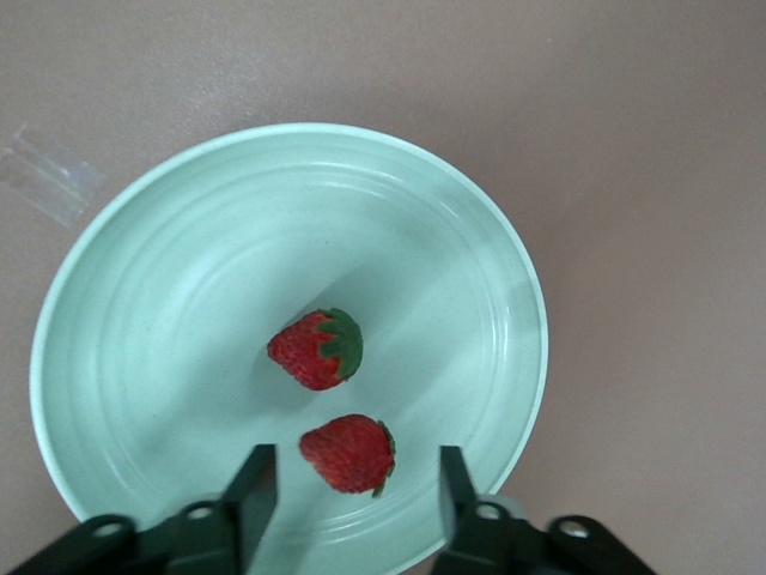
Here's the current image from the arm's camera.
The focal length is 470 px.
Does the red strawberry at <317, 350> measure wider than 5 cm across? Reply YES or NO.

NO

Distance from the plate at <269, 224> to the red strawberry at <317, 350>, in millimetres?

54 mm

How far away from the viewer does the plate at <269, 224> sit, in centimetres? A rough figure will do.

18 cm

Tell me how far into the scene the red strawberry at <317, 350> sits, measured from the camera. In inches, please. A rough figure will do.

7 in

